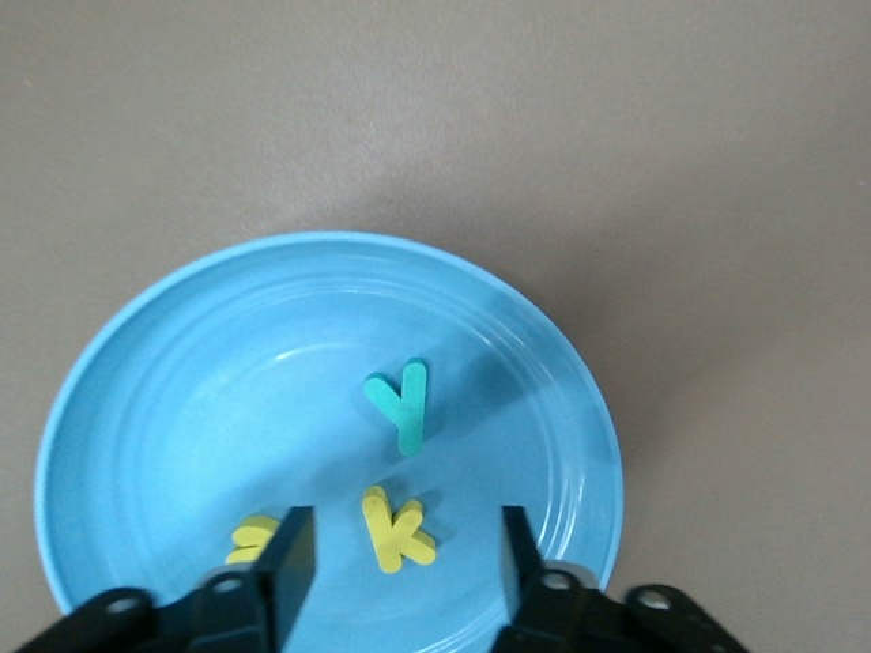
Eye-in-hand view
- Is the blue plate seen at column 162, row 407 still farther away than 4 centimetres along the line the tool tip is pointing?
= no
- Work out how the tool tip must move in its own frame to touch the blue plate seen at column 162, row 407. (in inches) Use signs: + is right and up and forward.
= -3.4, 1.3, 0.9
